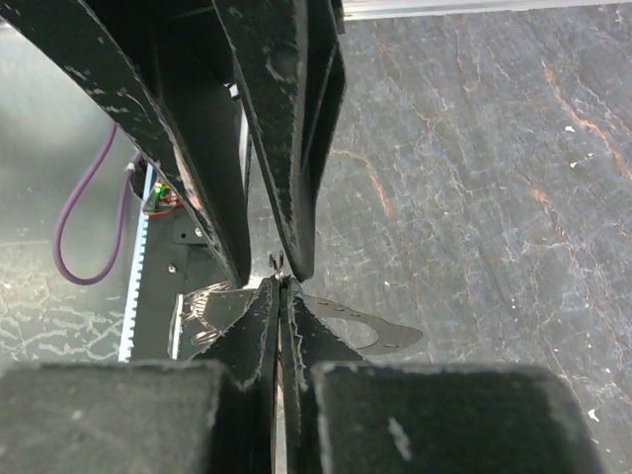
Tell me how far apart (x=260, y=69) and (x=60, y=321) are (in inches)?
18.94

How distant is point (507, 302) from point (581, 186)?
0.534 ft

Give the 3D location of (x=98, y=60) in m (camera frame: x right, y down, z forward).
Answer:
(-0.052, -0.042, 0.098)

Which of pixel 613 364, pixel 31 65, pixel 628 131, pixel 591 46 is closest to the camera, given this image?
pixel 613 364

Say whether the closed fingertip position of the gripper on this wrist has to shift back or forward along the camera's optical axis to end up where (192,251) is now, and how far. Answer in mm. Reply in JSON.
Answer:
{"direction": "forward", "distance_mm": 339}

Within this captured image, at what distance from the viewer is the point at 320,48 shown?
130 mm

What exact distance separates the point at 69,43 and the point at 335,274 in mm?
400

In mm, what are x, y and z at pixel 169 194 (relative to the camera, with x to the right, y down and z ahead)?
(-179, -52, 508)

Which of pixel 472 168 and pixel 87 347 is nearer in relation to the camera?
pixel 87 347

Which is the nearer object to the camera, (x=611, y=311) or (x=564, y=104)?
(x=611, y=311)

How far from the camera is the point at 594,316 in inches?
17.76

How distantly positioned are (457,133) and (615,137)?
175mm

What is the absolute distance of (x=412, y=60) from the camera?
563 mm

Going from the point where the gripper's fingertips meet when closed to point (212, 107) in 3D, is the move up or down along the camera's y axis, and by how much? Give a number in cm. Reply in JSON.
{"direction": "up", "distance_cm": 6.3}

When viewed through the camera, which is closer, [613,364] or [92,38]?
[92,38]

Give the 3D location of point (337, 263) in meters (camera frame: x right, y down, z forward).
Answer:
(0.023, 0.029, 0.481)

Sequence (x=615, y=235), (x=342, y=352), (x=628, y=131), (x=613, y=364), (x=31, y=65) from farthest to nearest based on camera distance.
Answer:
1. (x=31, y=65)
2. (x=628, y=131)
3. (x=615, y=235)
4. (x=613, y=364)
5. (x=342, y=352)

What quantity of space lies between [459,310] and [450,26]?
0.377 m

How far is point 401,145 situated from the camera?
0.524m

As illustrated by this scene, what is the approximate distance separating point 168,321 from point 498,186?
1.322 feet

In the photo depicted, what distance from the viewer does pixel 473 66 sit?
0.555m

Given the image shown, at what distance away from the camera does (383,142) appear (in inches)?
20.72

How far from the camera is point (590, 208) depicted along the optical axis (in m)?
0.488

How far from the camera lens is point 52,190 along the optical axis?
52.4 centimetres

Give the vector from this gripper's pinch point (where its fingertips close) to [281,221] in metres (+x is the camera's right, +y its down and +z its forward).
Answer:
(0.002, -0.022, -0.014)

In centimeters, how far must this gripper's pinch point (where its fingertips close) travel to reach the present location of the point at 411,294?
34.0

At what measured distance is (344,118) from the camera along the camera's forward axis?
540 millimetres
